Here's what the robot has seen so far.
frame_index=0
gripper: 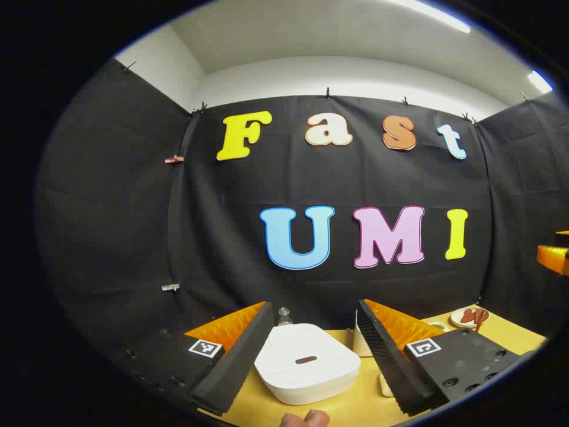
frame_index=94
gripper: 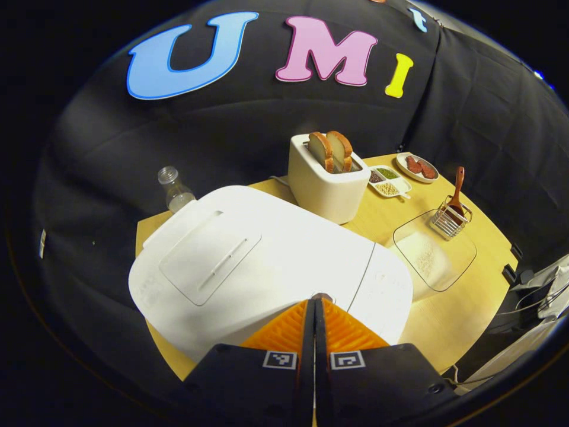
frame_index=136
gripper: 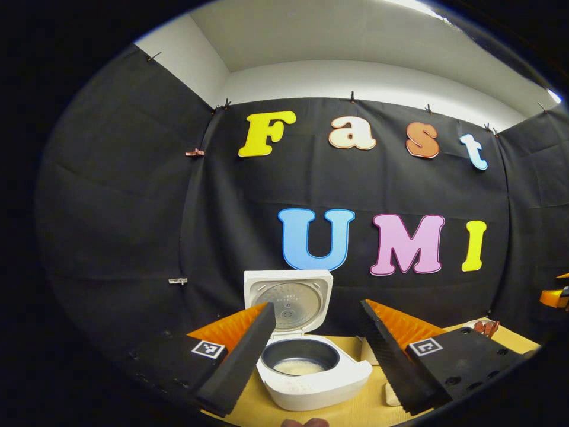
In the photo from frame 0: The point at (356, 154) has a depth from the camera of 82.9 cm.
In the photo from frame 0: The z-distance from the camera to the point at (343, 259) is 78.8 cm.
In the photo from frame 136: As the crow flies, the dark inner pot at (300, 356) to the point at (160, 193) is 91.8 cm.
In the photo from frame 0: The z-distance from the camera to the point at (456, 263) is 67.4 cm.
